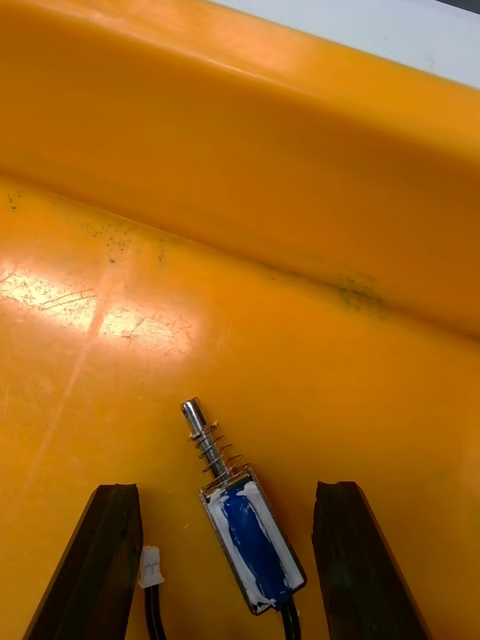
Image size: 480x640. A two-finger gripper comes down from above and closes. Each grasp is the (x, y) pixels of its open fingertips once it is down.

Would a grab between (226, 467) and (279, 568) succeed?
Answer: No

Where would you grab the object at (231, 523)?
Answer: [[172, 539], [297, 471]]

